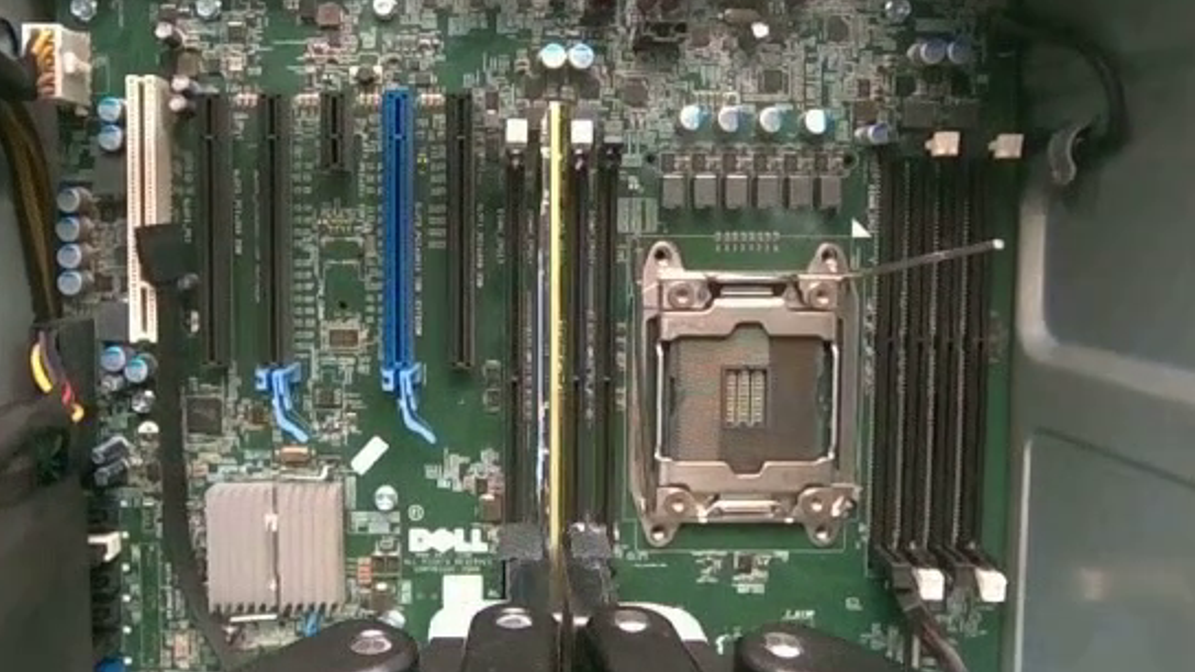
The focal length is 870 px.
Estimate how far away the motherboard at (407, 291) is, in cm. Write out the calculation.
Real span ≈ 31.6 cm
Opposite edges: (65, 293), (1012, 290)
Apparent span = √((1012 − 65)² + (293 − 290)²) = 947 px
Distance from the camera = focal length × real span / apparent span = 870 × 31.6 / 947 = 29.0 cm
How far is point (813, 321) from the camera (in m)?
0.285
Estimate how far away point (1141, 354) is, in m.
0.240
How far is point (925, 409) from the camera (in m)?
0.291
